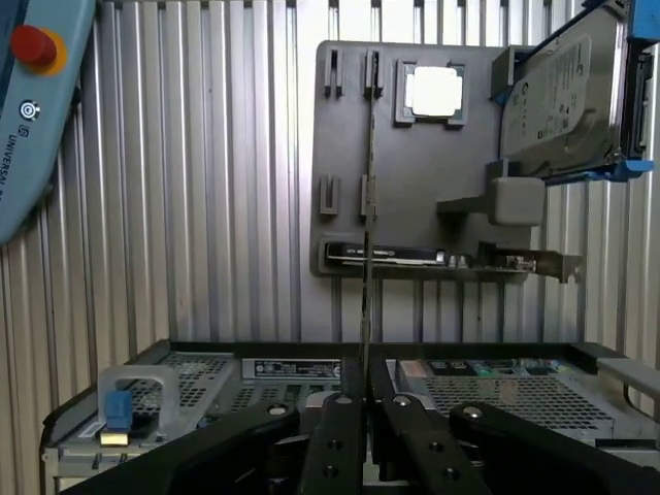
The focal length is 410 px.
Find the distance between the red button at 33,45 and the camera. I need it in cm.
31.9 centimeters
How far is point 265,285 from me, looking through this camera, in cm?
38.8 centimeters
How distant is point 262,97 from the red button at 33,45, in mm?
183 millimeters
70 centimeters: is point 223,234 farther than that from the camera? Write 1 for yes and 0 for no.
0
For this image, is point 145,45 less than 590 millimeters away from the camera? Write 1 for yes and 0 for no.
1
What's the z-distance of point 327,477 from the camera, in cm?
7.4 centimeters
